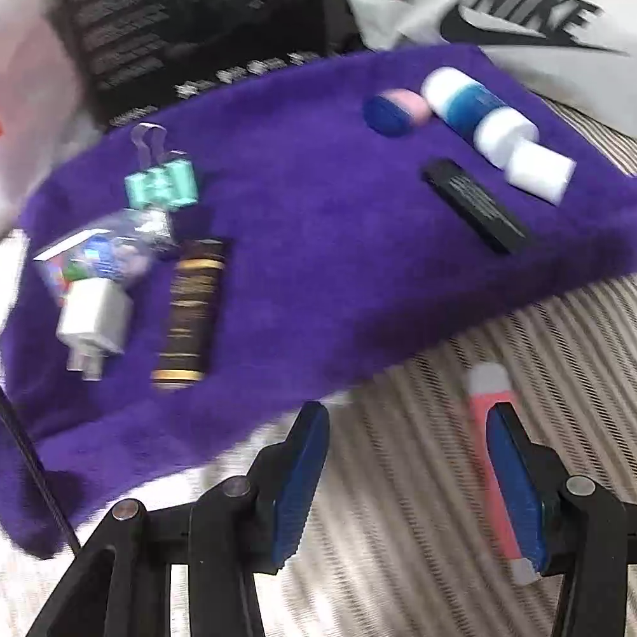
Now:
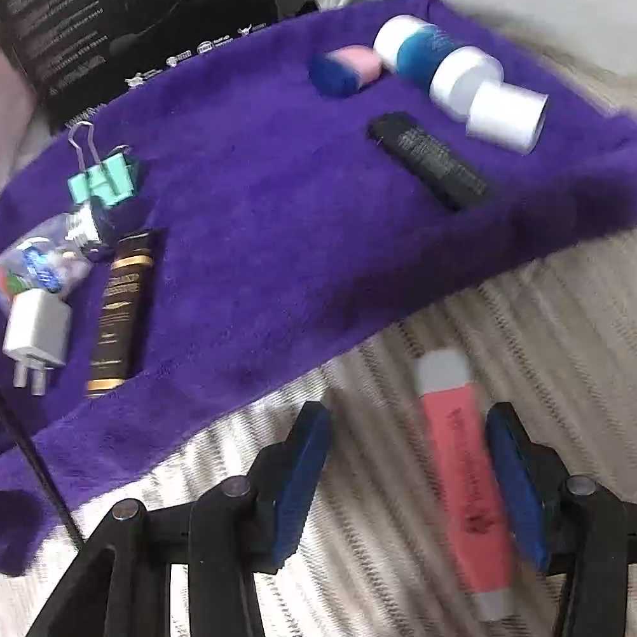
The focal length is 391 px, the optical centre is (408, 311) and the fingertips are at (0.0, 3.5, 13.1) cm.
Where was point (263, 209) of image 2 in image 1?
[326, 231]
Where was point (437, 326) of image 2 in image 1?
[480, 344]
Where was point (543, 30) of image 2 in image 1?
[571, 88]
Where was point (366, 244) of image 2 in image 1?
[422, 273]
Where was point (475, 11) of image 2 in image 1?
[511, 64]
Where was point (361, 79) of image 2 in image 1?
[412, 121]
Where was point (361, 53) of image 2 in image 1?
[413, 97]
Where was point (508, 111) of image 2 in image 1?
[541, 168]
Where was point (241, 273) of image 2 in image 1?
[307, 287]
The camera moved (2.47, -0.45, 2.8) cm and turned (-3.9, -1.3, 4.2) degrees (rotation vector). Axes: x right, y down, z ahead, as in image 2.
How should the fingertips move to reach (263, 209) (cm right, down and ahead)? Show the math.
In image 1: (326, 231)
Lens distortion: too large to triangulate
Estimated depth ≈ 15.9 cm
Right of the camera ≈ -6.3 cm
Down from the camera ≈ -4.5 cm
From the fingertips = (right, down, depth) - fingertips = (-6.3, -4.5, 15.9) - (0.0, 3.5, 13.1) = (-6.3, -8.0, 2.8) cm
Would the fingertips close on that exact spot? no
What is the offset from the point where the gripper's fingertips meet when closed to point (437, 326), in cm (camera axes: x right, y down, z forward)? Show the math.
In image 1: (480, 344)
Lens distortion: small
Without the rotation = (480, 344) rotated by (3.9, 1.3, -4.2) degrees = (490, 312)
Parallax in x = 490 - 437 = 53 px
Pixels from centre = 490 - 408 = 82 px
Depth = (focal length * move right - pixels from centre * move ahead) / parallax = (391 * 2.47 - 82 * 2.8) / 53 = (965.77 - 229.6) / 53 = 736.17 / 53 = 13.9 cm
Right of the camera = (x - centre x) * depth / focal length = (437 - 408) * 13.9 / 391 = 1.0 cm
Down from the camera = (y - centre y) * depth / focal length = (326 - 311) * 13.9 / 391 = 0.5 cm
From the fingertips = (right, down, depth) - fingertips = (1.0, 0.5, 13.9) - (0.0, 3.5, 13.1) = (1.0, -3.0, 0.8) cm
Would the fingertips close on that exact spot? no
